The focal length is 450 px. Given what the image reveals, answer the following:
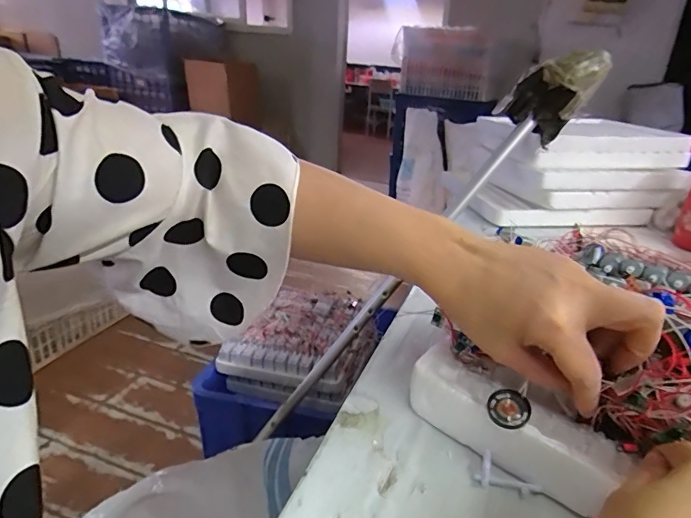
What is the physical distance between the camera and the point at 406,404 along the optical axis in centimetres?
34.2

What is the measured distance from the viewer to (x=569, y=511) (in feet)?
0.85

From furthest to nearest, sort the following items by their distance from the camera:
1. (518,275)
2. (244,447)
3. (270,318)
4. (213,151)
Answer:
(270,318), (244,447), (213,151), (518,275)

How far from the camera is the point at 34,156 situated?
256 mm

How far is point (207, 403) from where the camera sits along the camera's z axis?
93.2cm

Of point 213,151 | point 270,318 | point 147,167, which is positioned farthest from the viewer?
point 270,318

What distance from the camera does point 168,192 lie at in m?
0.33

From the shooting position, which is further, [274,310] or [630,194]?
[274,310]

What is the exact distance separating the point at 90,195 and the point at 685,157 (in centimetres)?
94.8

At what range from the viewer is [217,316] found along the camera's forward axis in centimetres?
40.8

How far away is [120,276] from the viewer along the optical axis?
38.8 centimetres

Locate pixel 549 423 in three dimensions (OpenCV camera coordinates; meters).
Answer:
(0.133, 0.108, 0.286)

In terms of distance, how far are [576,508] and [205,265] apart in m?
0.32

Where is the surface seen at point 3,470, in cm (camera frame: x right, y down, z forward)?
(-15.9, 9.9, 22.5)

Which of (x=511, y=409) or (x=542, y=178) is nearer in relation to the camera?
(x=511, y=409)

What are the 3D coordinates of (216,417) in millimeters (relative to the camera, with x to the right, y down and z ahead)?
(-255, 316, 926)

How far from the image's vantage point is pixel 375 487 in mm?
274

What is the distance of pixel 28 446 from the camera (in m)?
0.24

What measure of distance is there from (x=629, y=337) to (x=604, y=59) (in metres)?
0.53

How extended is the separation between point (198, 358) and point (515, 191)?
1225 millimetres

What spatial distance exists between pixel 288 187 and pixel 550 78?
506mm

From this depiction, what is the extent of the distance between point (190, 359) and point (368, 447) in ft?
4.66

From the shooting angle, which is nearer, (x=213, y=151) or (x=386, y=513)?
(x=386, y=513)
